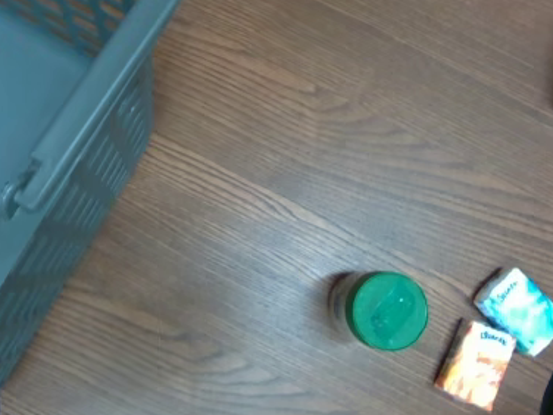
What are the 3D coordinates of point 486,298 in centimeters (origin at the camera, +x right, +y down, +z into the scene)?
(20.7, 9.0, 47.8)

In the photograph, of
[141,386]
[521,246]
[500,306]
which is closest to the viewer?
[141,386]

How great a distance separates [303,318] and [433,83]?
0.286 metres

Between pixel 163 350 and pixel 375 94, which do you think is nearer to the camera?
pixel 163 350

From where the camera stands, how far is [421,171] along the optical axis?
0.509m

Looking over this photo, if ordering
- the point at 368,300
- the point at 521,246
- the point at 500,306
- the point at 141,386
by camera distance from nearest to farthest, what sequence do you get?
the point at 368,300
the point at 141,386
the point at 500,306
the point at 521,246

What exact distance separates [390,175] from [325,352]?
0.192 m

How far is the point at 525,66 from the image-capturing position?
1.784ft

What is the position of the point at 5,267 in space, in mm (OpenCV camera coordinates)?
(-124, 27, 211)

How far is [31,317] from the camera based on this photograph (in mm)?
379

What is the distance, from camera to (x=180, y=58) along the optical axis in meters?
0.494

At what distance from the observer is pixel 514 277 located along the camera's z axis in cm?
47.8

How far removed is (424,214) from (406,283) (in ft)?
0.408

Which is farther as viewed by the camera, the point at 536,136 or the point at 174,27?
the point at 536,136

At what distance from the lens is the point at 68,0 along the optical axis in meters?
0.399

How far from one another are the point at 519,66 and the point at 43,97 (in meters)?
0.506

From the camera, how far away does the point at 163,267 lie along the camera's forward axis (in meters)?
0.461

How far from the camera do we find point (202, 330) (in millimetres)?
456

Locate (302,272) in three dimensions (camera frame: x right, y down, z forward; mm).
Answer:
(25, 66, 477)

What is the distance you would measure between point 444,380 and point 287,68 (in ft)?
1.145

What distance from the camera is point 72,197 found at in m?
0.305

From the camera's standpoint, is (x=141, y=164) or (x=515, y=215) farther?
(x=515, y=215)

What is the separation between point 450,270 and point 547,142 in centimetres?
18.1
